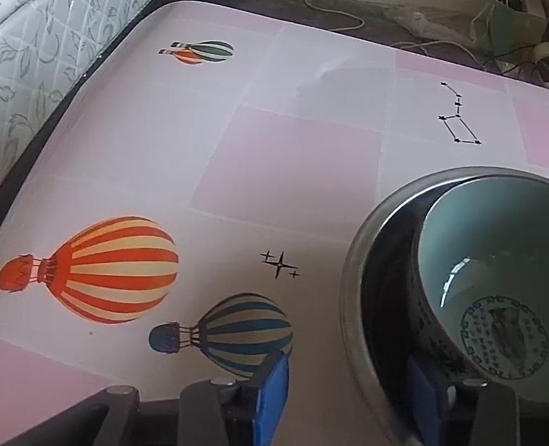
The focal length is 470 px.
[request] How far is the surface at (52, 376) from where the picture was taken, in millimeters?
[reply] 188mm
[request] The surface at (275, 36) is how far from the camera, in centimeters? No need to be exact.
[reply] 39cm
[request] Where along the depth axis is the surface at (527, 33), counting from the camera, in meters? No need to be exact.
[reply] 1.19m
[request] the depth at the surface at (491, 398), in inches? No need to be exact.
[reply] 3in
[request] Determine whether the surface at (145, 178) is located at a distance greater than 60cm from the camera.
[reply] Nope
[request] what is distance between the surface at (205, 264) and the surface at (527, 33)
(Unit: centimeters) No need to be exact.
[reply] 138cm
